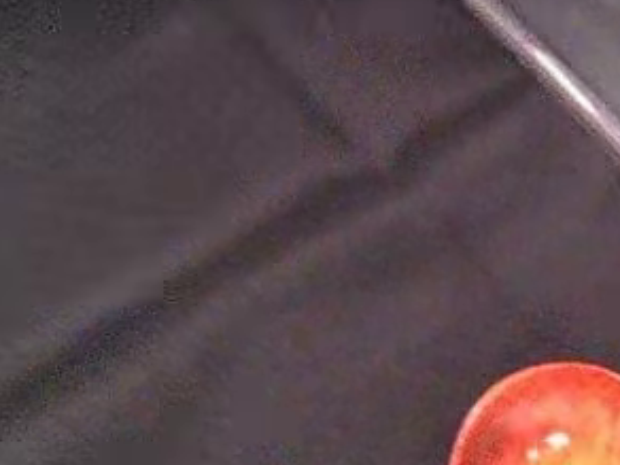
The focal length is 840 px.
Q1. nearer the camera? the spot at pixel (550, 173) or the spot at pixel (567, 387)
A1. The spot at pixel (567, 387)

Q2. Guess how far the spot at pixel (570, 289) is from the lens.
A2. Roughly 10.1 inches

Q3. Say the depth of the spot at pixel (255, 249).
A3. Roughly 11.0 inches

